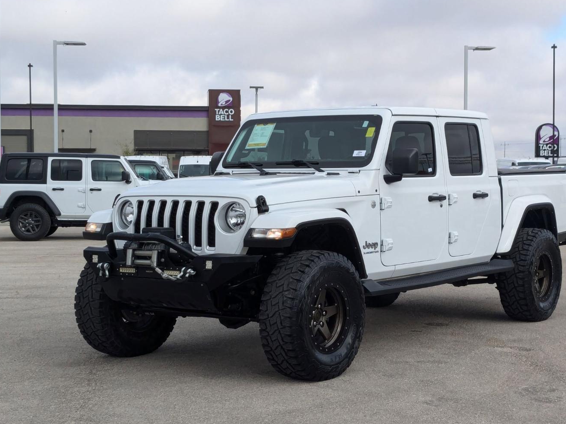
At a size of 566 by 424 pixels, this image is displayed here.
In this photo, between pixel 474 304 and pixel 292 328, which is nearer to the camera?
pixel 292 328

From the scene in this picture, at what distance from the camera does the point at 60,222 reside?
18.6m

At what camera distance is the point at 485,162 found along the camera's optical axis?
8029mm

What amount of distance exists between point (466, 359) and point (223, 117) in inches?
2448

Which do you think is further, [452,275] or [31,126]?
[31,126]

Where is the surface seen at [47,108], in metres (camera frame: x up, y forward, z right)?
(8.29, 67.79, -18.83)

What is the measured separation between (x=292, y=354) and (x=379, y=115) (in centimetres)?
239

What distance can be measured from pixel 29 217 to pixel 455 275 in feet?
43.7

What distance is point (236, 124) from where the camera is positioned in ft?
221

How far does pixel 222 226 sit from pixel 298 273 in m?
0.63

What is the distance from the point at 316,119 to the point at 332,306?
189 centimetres

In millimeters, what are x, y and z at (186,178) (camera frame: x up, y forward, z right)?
(275, 6934, -797)

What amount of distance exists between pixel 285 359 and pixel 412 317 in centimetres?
327

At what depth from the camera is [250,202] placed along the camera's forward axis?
18.7 ft

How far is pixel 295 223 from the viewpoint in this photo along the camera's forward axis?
5.61 metres

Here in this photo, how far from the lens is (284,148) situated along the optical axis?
23.8ft

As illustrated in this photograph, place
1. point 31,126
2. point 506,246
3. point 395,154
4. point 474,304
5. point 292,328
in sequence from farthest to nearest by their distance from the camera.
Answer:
point 31,126
point 474,304
point 506,246
point 395,154
point 292,328

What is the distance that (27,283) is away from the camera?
440 inches

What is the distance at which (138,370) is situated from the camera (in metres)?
6.34

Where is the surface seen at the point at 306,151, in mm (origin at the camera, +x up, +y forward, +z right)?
(511, 7147, 196)

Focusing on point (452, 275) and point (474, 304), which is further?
point (474, 304)

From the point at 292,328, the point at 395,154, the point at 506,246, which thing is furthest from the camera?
the point at 506,246

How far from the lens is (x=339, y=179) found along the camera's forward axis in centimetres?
647
